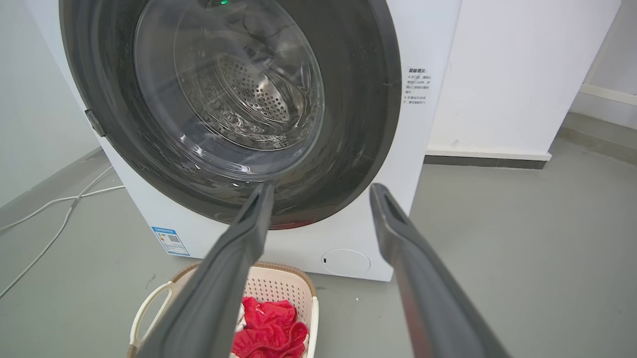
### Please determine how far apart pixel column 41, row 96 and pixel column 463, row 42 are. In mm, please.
Pixel column 41, row 96 and pixel column 463, row 42 are 1584 mm apart.

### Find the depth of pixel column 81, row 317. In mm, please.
Relative to the camera, pixel column 81, row 317 sits at a depth of 594 mm.

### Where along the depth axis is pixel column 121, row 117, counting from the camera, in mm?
Pixel column 121, row 117 has a depth from the camera of 409 mm.

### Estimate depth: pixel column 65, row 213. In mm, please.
In this image, the depth of pixel column 65, row 213 is roughly 932 mm.

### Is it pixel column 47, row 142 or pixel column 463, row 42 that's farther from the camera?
Of the two, pixel column 47, row 142 and pixel column 463, row 42, the farther is pixel column 47, row 142.

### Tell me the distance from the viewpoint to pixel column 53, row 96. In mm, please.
Pixel column 53, row 96 lies at roughly 972 mm from the camera.

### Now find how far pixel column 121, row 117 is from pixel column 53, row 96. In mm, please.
Going straight from pixel column 53, row 96 to pixel column 121, row 117 covers 973 mm.

